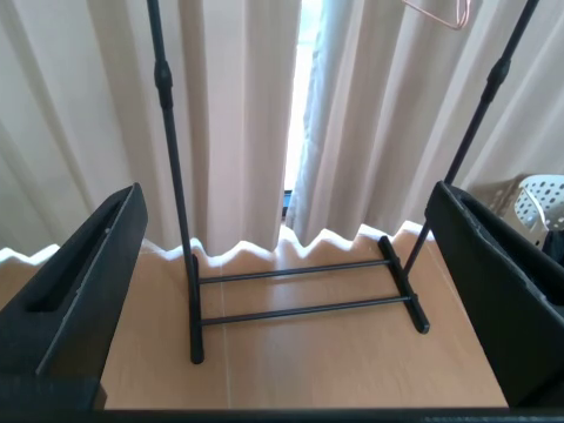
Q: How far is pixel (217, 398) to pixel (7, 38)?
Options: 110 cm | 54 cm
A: 110 cm
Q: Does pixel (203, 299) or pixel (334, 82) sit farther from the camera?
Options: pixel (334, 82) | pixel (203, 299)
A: pixel (203, 299)
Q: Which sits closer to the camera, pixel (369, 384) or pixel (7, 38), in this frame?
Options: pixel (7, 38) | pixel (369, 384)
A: pixel (7, 38)
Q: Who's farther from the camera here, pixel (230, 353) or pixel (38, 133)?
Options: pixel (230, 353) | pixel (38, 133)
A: pixel (230, 353)
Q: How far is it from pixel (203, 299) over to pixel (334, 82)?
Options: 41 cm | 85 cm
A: 85 cm
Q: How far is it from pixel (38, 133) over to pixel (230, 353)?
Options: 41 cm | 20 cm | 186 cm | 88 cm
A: 88 cm
